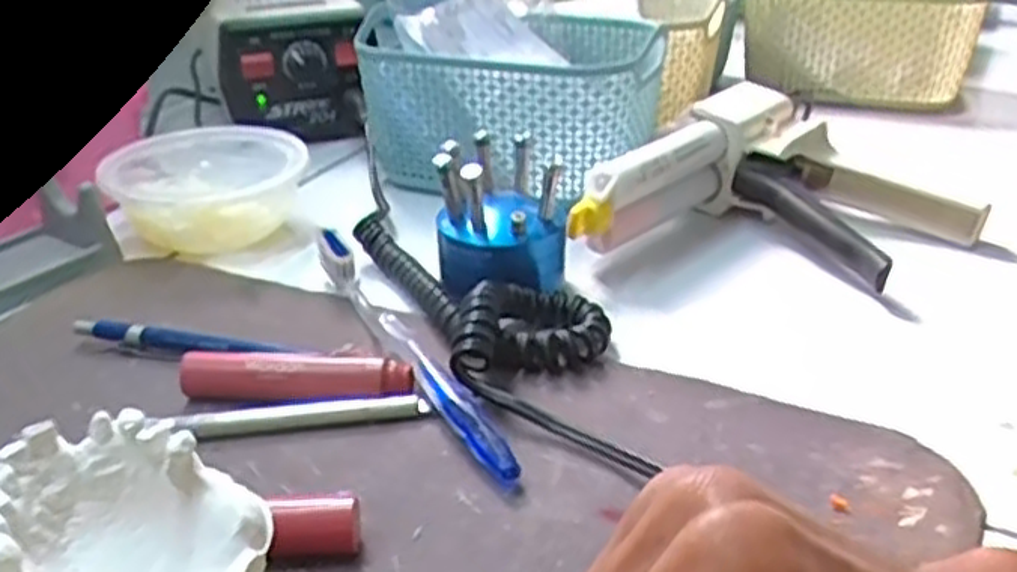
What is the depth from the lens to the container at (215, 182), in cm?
50.2
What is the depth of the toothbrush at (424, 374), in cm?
37.6
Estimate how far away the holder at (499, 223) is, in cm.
42.8
